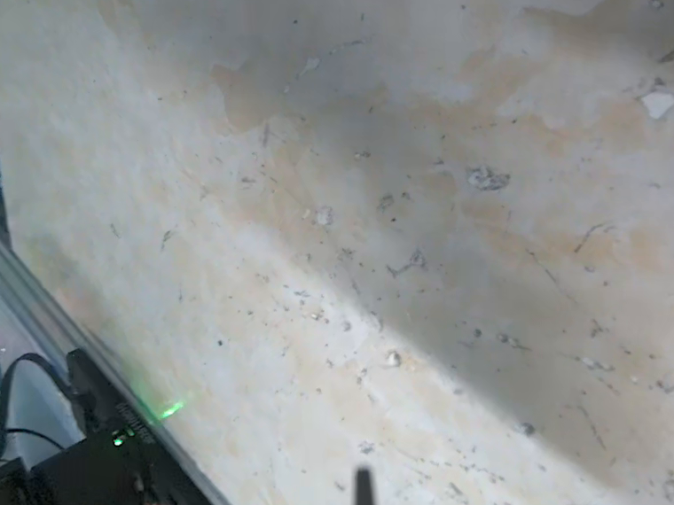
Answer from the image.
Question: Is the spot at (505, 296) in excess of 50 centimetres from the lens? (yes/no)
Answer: no

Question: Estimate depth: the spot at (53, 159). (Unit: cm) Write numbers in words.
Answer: forty-one centimetres

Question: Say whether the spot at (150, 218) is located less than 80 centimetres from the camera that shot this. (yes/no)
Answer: yes

